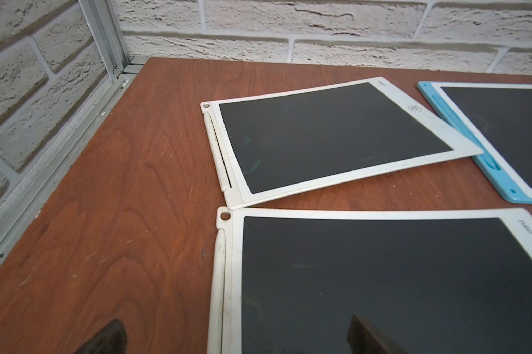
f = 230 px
(1) Q: how far are the fingertips from the drawing tablet near (294, 142) (inches)? Digits only.
Solution: 7.3
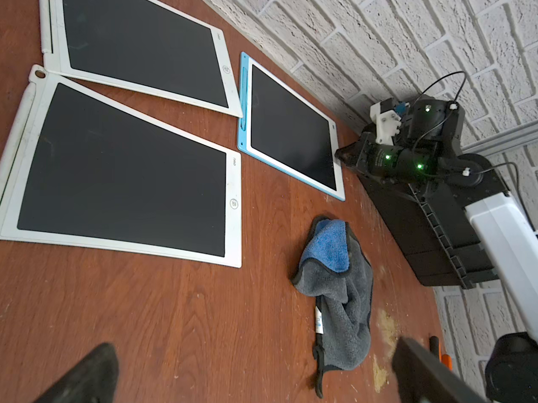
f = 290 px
(2) Q: how far are the fingertips from the blue cloth near (326, 247) (inches)? Digits only.
Solution: 14.6
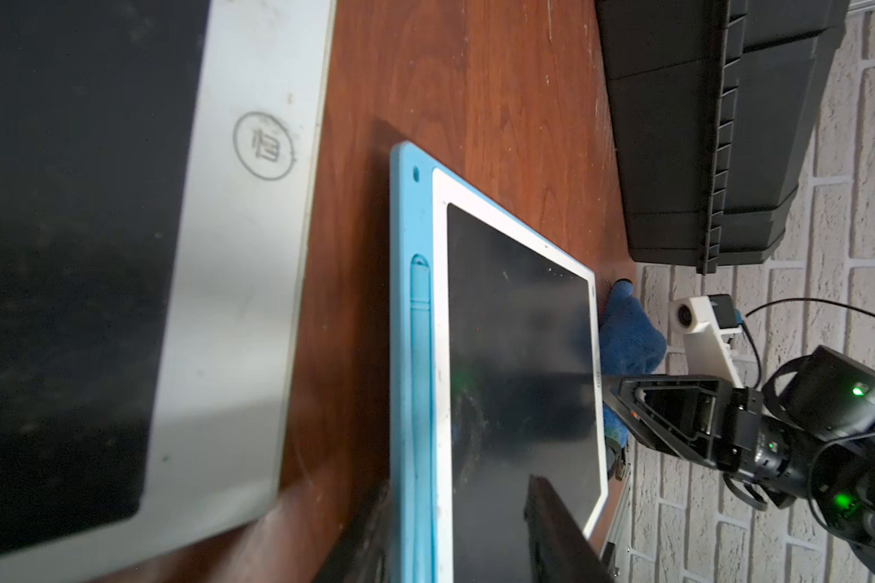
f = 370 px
(3) Q: how far are the fingertips from the blue cloth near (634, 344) (inches)? Digits only.
Solution: 13.0
